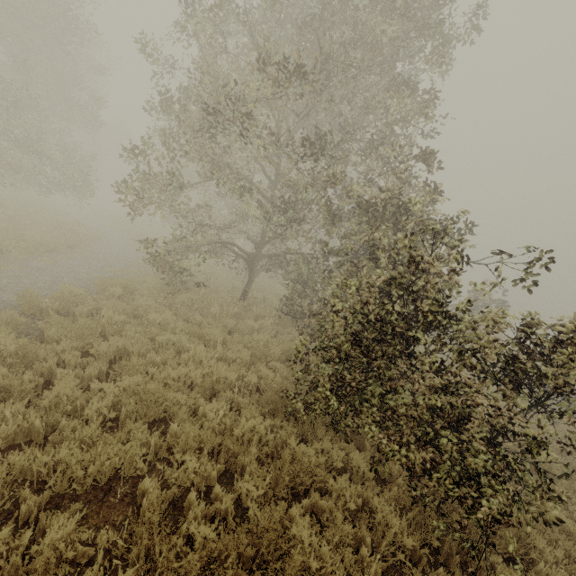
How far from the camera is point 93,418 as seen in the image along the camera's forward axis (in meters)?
4.28

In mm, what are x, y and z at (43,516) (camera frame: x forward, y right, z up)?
(2908, -2467, -2304)

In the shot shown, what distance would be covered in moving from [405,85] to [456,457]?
8962mm

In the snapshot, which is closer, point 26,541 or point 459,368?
point 26,541

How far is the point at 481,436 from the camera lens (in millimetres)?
3484

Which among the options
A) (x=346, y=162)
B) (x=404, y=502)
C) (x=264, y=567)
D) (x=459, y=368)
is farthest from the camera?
(x=346, y=162)

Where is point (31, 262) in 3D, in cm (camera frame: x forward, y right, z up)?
(1041, -929, 93)

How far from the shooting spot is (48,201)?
24.7m

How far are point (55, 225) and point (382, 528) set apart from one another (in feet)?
64.6

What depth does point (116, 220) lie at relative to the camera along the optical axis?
25266 millimetres

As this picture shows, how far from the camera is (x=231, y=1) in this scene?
8.43 m

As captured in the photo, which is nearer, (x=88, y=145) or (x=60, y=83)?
(x=60, y=83)

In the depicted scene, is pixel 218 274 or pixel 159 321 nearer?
pixel 159 321

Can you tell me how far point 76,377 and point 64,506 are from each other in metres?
2.35

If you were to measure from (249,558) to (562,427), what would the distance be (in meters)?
11.3

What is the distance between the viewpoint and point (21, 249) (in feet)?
36.3

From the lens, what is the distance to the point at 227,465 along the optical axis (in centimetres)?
439

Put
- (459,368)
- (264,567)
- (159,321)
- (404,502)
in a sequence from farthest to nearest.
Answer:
(159,321)
(404,502)
(459,368)
(264,567)

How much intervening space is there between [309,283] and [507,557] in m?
8.33

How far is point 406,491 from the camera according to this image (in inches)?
188

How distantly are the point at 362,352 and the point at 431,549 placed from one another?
2765 millimetres

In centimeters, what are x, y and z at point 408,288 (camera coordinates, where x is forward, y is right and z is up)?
(360, 150, -1)

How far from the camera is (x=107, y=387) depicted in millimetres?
4734
